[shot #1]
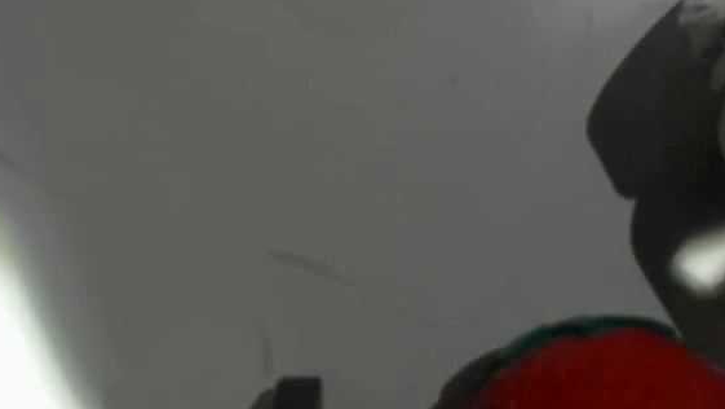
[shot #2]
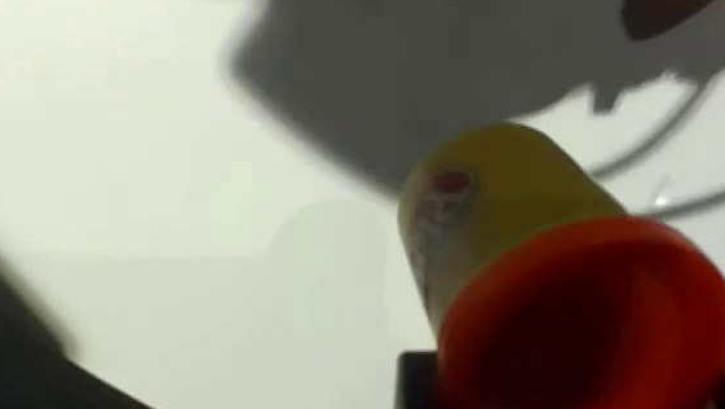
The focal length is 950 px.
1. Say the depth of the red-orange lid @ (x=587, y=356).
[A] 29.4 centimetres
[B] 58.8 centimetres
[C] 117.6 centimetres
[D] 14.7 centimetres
D
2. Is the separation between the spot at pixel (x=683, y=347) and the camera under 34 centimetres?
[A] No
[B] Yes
B
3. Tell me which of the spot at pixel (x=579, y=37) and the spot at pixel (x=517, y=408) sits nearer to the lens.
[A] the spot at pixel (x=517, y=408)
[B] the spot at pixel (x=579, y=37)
A
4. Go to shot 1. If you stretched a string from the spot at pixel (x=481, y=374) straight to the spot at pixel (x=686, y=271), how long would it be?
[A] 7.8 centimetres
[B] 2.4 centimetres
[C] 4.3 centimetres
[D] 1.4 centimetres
C
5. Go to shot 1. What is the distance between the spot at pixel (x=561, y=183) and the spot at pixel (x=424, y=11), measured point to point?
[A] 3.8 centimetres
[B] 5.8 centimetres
A
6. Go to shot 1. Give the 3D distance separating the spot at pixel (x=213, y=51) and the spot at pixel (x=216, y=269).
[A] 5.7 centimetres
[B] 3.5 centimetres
B
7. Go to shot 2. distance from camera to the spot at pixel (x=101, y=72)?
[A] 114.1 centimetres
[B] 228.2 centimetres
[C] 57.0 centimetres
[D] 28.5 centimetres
D
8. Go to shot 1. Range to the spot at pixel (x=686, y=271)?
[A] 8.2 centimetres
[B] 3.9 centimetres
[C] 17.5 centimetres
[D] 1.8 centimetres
C
